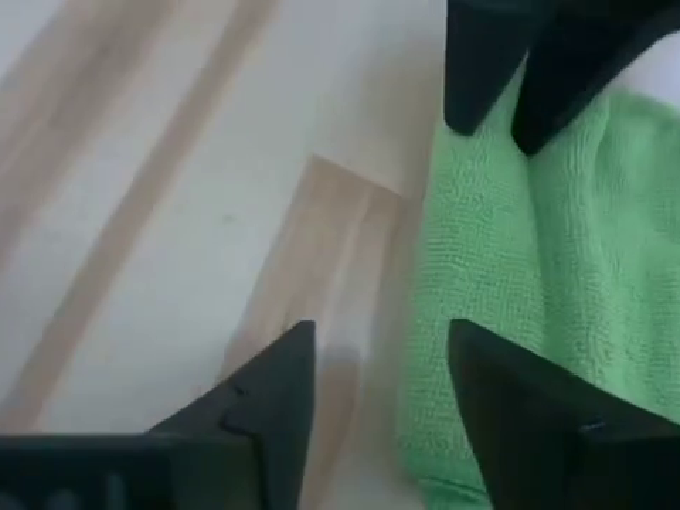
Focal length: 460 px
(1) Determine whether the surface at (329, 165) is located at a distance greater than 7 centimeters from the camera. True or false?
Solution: True
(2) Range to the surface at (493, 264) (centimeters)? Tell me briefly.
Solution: About 14.8 centimeters.
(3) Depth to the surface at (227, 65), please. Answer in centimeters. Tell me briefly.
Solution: Around 16.3 centimeters.
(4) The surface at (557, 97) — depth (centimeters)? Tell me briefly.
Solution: Maybe 16.4 centimeters.
